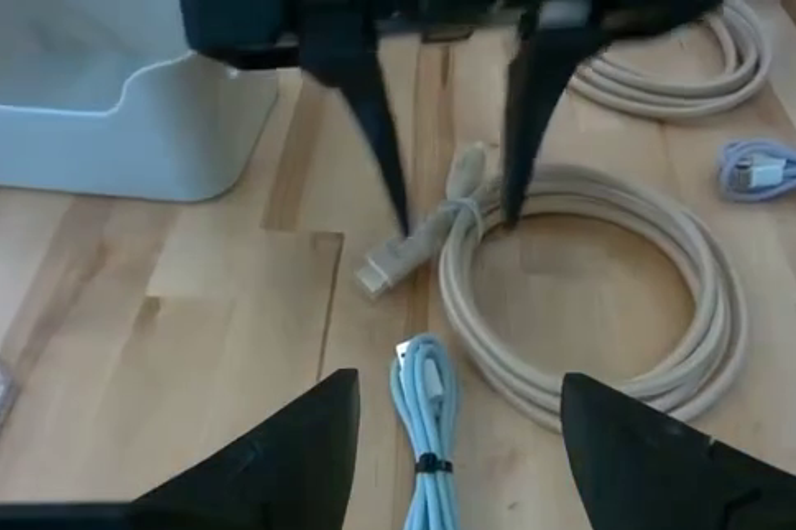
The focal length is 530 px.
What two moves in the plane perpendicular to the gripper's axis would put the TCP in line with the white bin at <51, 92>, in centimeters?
It's 23.5 cm to the left and 6.5 cm up.
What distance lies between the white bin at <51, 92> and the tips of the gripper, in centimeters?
Looks like 35.2 cm.
